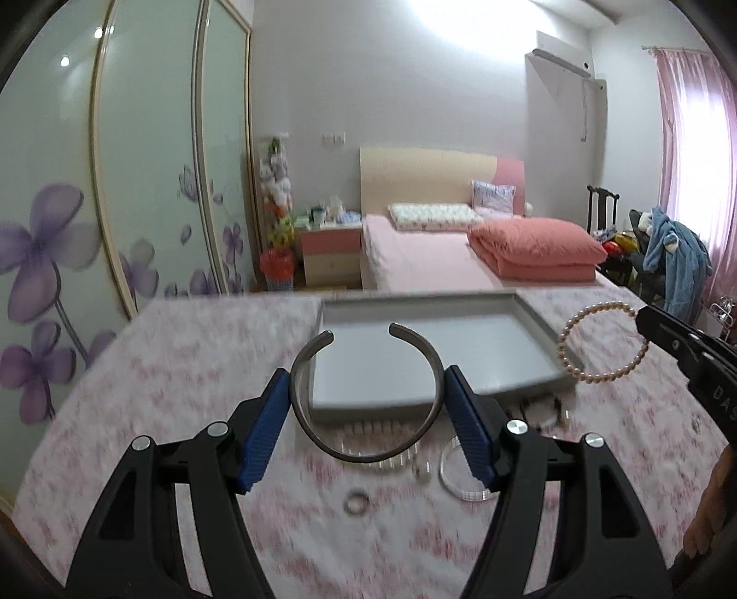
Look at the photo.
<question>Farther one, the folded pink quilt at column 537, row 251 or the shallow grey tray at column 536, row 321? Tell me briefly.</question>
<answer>It's the folded pink quilt.</answer>
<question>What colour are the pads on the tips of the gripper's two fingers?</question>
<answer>The finger pads are blue.</answer>
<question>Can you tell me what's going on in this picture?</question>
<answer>A gripper holds up an open metal bangle over a patterned table with a tray and some jewellery, in a bedroom with a bed behind.</answer>
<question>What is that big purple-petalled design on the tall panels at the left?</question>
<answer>It's a picture of flowers decorating the panels.</answer>
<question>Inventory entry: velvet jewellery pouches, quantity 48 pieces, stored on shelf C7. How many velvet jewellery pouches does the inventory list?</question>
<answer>The inventory lists 48 pieces.</answer>
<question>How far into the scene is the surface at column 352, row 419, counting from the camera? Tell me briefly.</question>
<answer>25.5 cm from the camera.</answer>
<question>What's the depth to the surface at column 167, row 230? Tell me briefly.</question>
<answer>102.3 cm or so.</answer>
